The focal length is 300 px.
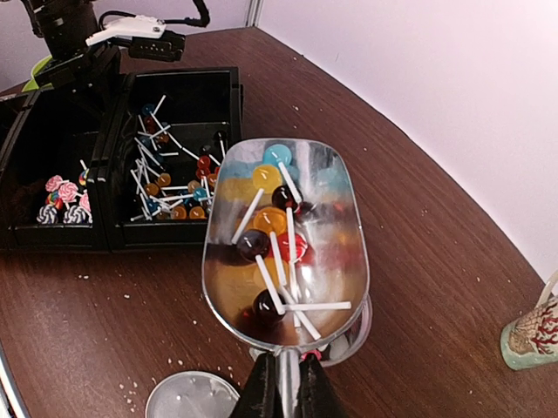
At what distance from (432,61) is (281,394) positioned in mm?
569

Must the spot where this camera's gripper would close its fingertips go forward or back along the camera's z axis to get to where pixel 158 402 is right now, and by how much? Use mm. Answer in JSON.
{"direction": "forward", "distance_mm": 109}

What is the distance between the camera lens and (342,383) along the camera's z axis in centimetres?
25.3

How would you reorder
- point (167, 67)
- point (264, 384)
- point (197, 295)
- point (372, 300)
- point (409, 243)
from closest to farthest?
1. point (264, 384)
2. point (197, 295)
3. point (372, 300)
4. point (409, 243)
5. point (167, 67)

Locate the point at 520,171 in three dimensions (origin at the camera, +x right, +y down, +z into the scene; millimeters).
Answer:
(421, -64, 407)

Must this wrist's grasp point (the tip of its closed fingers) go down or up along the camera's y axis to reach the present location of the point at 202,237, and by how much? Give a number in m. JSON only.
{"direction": "up", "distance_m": 0.029}

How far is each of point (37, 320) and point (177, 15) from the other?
675 millimetres

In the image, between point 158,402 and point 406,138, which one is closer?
point 158,402

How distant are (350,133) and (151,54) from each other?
0.36 meters

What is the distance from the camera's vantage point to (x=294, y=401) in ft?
0.22

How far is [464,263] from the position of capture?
385mm

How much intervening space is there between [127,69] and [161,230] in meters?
0.42

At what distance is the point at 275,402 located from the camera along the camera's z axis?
0.219ft

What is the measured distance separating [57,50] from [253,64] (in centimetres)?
43.4

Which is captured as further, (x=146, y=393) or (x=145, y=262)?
(x=145, y=262)

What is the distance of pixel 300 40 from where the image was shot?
0.66 meters

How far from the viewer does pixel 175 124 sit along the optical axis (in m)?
0.33

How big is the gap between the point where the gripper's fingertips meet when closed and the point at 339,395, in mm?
207

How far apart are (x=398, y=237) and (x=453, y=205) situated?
165 mm

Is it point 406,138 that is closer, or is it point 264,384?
point 264,384

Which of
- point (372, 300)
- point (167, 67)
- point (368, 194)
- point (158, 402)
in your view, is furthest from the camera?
point (167, 67)

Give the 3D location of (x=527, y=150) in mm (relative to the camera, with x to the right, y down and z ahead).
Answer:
(420, -98, 381)

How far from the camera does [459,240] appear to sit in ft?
1.35

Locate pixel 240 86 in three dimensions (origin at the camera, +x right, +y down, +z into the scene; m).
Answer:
(-0.044, -0.122, 0.281)

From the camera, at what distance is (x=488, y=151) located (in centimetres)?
44.3

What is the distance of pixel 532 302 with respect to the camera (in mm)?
373

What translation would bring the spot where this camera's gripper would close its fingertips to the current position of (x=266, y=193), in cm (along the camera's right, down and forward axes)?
(-1.0, -6.1, 4.9)
